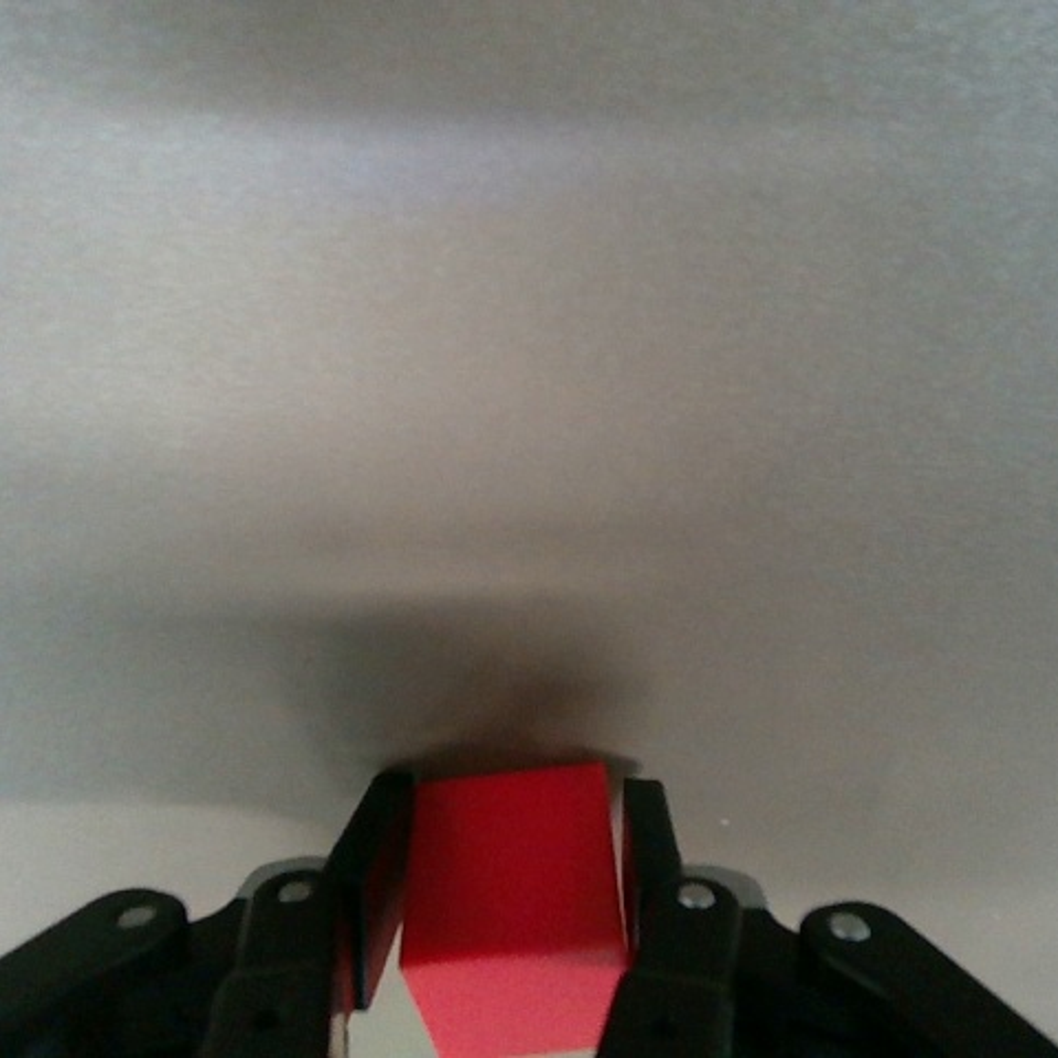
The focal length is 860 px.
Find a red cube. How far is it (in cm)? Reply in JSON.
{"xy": [514, 957], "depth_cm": 12.8}
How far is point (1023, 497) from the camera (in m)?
0.12
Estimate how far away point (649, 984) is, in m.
0.09
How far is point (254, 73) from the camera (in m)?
0.09
